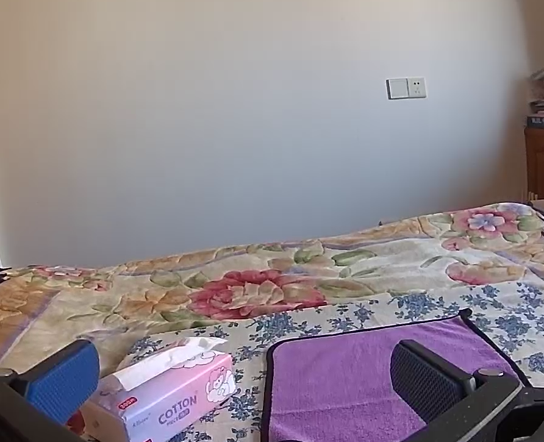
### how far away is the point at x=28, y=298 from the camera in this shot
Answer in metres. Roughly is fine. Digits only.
0.8

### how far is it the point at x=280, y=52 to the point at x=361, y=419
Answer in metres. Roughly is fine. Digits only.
1.6

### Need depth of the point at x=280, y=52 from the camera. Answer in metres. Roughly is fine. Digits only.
1.8

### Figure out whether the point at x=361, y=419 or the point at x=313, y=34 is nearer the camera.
point at x=361, y=419

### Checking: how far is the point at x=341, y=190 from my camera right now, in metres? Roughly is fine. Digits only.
1.9

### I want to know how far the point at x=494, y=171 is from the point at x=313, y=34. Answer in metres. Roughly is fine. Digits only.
1.0

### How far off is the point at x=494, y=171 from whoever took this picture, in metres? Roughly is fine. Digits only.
1.9

